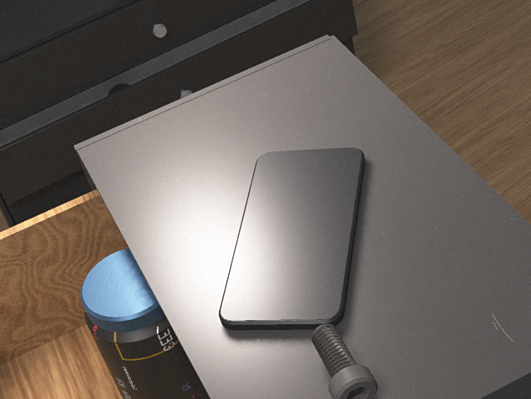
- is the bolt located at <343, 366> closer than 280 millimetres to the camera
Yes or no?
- no
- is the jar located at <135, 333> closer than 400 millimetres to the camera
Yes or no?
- no
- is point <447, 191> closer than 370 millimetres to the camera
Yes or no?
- no
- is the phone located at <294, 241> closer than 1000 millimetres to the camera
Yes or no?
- yes
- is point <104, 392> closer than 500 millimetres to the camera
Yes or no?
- no
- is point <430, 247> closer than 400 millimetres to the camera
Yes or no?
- no
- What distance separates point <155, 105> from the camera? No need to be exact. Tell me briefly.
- The z-distance from the camera to point <155, 105> is 2188 millimetres.
